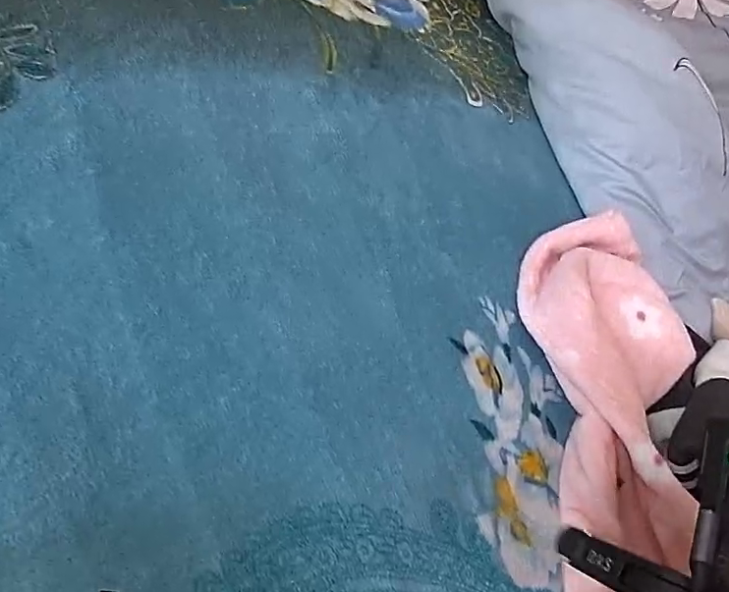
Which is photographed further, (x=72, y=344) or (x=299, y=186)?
(x=299, y=186)

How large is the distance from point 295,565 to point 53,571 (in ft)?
0.341

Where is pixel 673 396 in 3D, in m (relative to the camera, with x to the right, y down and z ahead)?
(0.235, 0.068, 0.411)

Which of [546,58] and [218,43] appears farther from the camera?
[546,58]

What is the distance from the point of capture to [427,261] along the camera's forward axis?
0.383 m

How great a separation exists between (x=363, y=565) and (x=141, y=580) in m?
0.104

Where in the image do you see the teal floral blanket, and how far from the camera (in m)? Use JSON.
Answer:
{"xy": [84, 316], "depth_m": 0.237}

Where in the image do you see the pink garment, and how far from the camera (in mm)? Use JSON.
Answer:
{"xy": [615, 367], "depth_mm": 389}

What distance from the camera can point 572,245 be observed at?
0.437 metres

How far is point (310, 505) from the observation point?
0.258m

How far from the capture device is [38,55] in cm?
28.1

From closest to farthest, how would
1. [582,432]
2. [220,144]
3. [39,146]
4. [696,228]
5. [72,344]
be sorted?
[72,344]
[39,146]
[220,144]
[582,432]
[696,228]

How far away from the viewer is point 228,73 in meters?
0.359

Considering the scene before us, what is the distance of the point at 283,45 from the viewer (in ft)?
1.326

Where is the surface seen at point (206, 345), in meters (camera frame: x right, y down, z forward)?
(-0.071, 0.021, 0.266)

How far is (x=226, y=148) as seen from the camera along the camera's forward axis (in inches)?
12.94

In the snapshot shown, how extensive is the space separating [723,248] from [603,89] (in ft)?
0.673

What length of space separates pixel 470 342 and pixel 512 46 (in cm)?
43.4

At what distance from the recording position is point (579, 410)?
15.45 inches
